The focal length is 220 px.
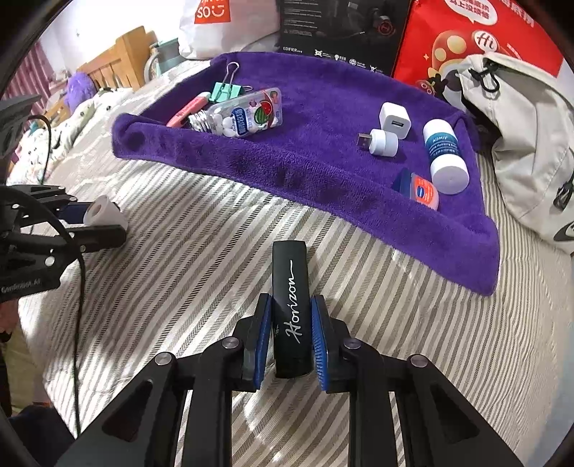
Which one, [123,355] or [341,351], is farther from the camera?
[123,355]

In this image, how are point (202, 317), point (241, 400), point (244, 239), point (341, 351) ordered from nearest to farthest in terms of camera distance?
point (341, 351)
point (241, 400)
point (202, 317)
point (244, 239)

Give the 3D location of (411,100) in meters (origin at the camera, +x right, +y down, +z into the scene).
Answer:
(0.149, -0.179, 0.200)

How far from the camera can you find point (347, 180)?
120 mm

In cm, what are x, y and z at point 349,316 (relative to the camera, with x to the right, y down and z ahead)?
(3.5, 4.3, 12.4)

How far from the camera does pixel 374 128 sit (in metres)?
0.192

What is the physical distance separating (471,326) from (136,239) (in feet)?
0.876

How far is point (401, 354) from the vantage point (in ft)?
0.367

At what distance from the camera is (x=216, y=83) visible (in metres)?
0.201

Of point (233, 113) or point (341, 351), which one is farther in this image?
point (233, 113)

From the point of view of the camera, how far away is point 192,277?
133mm

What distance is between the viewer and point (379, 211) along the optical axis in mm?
126

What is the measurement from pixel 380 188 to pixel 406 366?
9.4 centimetres

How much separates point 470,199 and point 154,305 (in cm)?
24.6

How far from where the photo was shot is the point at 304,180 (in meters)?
0.134

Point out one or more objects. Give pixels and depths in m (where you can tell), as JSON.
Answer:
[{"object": "purple towel", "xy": [323, 158]}, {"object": "black Horizon tube", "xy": [290, 308], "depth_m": 0.114}]

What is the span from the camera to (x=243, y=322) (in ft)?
0.317

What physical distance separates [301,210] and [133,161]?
7.60 inches
